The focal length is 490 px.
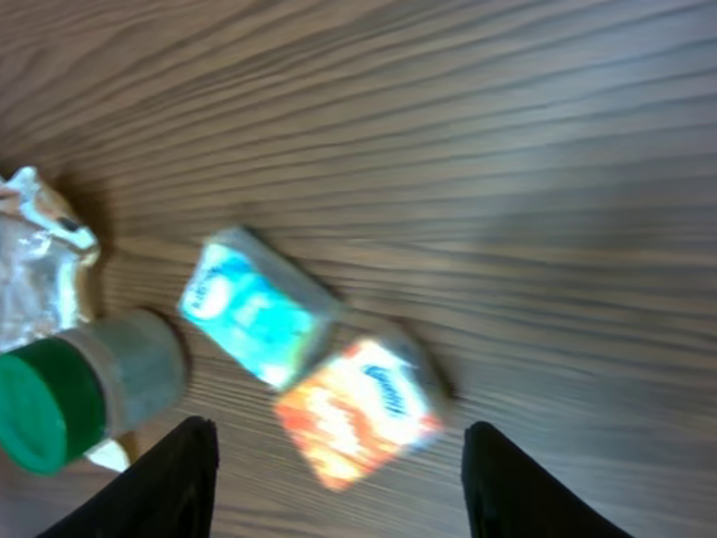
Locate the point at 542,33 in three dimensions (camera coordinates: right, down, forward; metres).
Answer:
(0.069, -0.088, 0.182)

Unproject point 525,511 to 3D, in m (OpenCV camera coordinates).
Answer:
(0.023, 0.034, 0.067)

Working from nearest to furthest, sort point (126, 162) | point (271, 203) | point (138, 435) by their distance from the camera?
point (271, 203)
point (126, 162)
point (138, 435)

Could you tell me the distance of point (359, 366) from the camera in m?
0.214

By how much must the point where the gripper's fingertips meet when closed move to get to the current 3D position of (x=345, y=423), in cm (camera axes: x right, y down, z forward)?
(-0.4, 3.7, 12.8)

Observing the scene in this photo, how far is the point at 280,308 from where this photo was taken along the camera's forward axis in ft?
0.727

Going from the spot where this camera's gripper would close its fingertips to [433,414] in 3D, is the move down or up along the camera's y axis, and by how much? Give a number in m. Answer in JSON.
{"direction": "down", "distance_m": 0.027}

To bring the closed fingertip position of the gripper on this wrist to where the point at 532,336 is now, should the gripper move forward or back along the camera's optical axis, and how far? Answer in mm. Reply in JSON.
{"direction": "forward", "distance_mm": 112}

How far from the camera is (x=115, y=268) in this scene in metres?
0.311

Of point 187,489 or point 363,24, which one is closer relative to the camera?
point 187,489

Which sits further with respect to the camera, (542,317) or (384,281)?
(384,281)

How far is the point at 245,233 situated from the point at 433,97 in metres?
0.115

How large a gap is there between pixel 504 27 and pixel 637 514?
206 millimetres

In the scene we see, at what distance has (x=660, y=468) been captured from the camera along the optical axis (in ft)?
0.642

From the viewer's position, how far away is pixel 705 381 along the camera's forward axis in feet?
0.600

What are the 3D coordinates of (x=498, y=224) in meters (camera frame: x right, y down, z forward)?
(0.058, -0.018, 0.203)

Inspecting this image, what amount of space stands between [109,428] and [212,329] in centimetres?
7.6

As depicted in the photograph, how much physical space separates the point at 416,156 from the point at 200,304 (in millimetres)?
129

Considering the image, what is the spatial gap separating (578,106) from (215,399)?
9.82 inches

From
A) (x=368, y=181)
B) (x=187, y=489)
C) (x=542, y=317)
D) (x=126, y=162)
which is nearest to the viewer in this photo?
(x=187, y=489)

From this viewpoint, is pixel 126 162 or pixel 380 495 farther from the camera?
pixel 126 162

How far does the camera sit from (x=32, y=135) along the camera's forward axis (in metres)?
0.320

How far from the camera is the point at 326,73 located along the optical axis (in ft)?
0.727

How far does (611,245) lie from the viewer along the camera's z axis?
187mm

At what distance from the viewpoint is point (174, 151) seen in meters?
0.270

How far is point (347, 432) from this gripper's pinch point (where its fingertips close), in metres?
0.135

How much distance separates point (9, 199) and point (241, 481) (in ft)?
0.751
